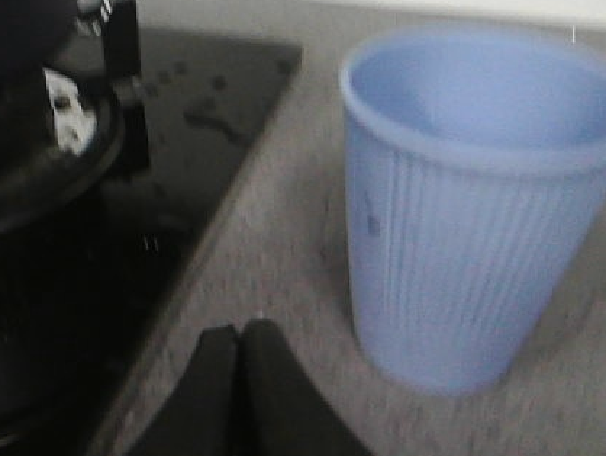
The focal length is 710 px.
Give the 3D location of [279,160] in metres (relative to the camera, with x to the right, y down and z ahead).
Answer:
(-0.012, -0.035, 0.363)

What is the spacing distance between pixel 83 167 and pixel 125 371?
0.12 metres

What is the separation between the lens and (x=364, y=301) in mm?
241

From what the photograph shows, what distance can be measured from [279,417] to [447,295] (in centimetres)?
13.7

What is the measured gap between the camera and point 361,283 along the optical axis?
0.781 feet

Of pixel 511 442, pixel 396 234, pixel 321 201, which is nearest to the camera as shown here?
pixel 396 234

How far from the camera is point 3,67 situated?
281 millimetres

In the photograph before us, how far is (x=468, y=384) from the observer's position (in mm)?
248

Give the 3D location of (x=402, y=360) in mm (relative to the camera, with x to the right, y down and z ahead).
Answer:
(33, 44, 245)

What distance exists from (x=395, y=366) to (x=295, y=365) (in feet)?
0.51

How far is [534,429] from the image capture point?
9.50 inches

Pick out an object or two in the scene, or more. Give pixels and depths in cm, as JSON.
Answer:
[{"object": "blue cup", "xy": [486, 199], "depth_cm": 18.7}]

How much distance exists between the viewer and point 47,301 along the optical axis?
26.8 cm

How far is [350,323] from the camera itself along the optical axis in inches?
10.78

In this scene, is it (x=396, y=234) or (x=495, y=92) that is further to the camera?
(x=495, y=92)

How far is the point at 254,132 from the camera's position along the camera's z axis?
0.37 m

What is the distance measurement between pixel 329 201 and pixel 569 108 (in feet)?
0.42

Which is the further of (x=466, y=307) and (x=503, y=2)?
(x=503, y=2)
